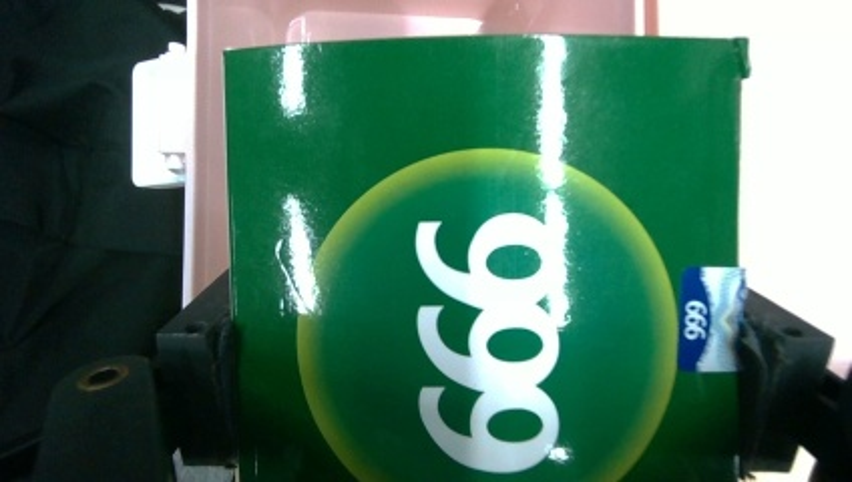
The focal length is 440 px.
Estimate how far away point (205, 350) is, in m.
0.063
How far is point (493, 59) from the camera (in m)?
0.061
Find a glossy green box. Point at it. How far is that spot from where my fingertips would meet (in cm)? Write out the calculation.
Where the fingertips would meet: pixel (459, 266), depth ≈ 11.2 cm
Glossy green box: pixel (483, 179), depth ≈ 6.3 cm
Ahead = object depth − fingertip depth = 6.3 − 11.2 = -4.9 cm
Right of the fingertips ≈ 0.0 cm
Down from the fingertips ≈ -1.5 cm
Distance = √(ahead² + right² + down²) = √((-4.9)² + 0.0² + (-1.5)²) = 5.1 cm
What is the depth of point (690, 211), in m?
0.065
